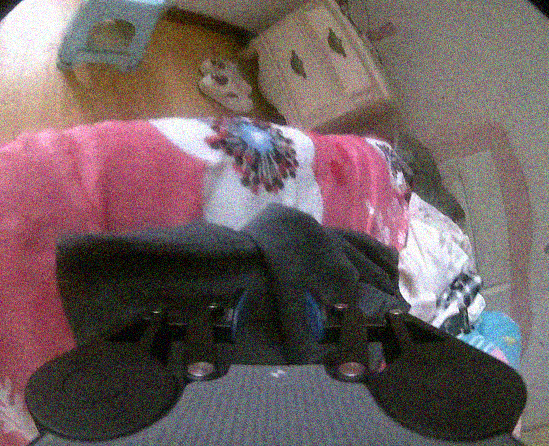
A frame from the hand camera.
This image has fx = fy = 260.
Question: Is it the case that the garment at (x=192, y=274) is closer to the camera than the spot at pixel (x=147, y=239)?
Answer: No

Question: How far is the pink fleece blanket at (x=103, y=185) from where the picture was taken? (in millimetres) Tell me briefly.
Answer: About 137 millimeters from the camera.

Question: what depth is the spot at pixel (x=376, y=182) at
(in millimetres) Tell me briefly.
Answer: Somewhere near 520 millimeters.

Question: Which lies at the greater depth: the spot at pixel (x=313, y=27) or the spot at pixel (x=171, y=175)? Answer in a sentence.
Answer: I think the spot at pixel (x=313, y=27).

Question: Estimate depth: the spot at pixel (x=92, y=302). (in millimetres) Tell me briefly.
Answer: Close to 112 millimeters.

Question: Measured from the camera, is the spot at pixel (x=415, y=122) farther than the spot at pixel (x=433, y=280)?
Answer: Yes

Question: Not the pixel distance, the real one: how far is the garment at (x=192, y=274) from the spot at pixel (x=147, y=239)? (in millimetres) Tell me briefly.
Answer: Around 38 millimeters, point to point.

